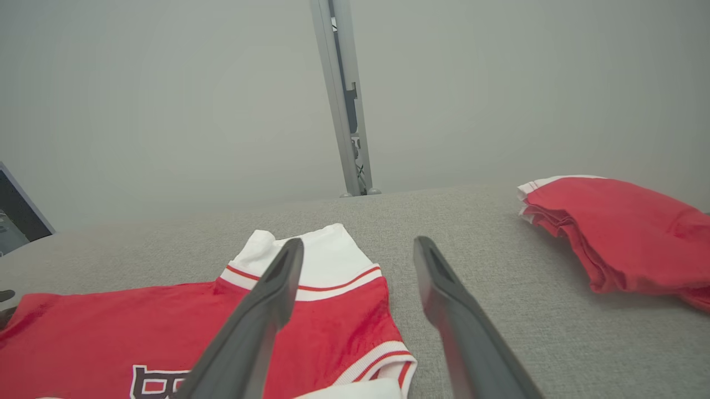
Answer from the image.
camera-to-grey metal post seen at 344,110 distance (millimeters) = 645
point 640,231 depth (from camera) (millimeters) = 217
viewer distance to point 201,58 (millimeters) = 596
depth at point 319,118 (millimeters) = 652
point-to-point distance the grey metal post seen at 344,110–point 319,118 (millimeters) = 62
